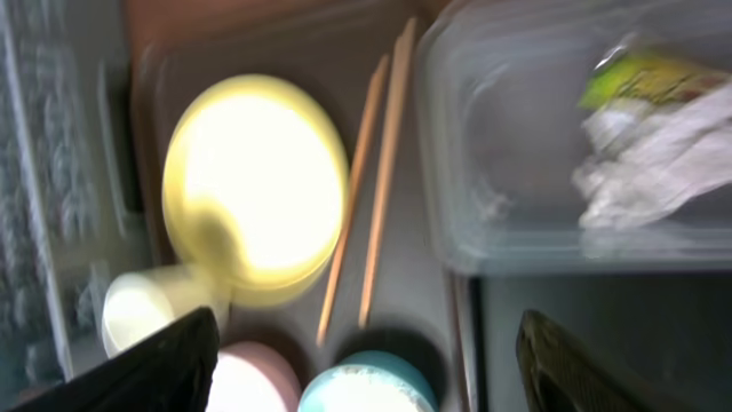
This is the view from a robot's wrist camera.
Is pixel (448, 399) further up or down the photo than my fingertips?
Down.
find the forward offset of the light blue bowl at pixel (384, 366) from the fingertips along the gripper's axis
About 138 millimeters.
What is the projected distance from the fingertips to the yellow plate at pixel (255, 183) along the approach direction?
About 235 millimeters.
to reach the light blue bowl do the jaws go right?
Yes.
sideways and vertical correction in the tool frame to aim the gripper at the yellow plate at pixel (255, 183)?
97 millimeters to the left, then 49 millimeters down.
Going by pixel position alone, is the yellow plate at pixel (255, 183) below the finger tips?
No.
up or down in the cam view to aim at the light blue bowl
Down.
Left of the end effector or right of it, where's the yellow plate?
Left.
